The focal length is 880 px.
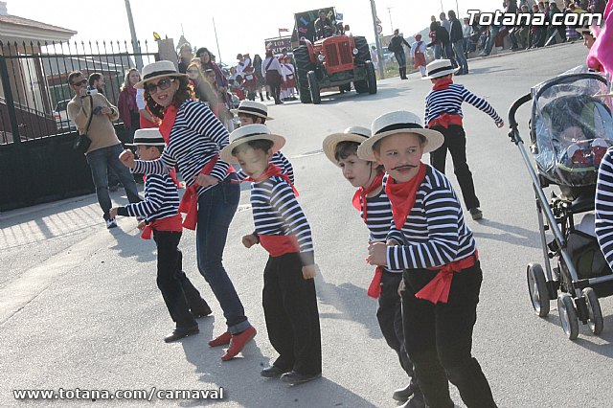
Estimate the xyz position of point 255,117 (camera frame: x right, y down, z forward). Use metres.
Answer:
(-0.41, -0.70, 7.07)

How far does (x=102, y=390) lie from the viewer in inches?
225

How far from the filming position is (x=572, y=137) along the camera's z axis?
5805 millimetres

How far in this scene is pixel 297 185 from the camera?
13.1m

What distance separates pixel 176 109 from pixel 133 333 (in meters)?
1.92

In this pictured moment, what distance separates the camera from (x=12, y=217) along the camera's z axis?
14.7 meters

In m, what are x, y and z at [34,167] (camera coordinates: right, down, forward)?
(-4.80, -0.65, 15.49)

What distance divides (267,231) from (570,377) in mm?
1913

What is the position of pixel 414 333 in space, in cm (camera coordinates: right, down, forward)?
(48, 58, 391)

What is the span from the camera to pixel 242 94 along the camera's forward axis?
33406 millimetres

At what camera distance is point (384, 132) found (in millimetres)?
3787

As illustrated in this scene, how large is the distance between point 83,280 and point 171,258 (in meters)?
3.07

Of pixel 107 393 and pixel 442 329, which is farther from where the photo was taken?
pixel 107 393

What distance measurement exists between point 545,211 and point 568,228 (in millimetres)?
183

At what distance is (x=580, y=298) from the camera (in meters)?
5.14

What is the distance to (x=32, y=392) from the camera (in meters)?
5.84

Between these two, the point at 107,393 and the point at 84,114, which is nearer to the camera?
the point at 107,393

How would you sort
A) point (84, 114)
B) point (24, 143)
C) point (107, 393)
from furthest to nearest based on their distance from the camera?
1. point (24, 143)
2. point (84, 114)
3. point (107, 393)

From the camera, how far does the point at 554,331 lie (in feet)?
18.0

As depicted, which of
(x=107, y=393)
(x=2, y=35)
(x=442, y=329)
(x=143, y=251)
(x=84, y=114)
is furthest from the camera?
(x=2, y=35)

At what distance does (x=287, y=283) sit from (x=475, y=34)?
37316 mm

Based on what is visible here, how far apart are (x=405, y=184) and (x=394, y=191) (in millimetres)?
84

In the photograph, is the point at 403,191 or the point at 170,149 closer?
the point at 403,191
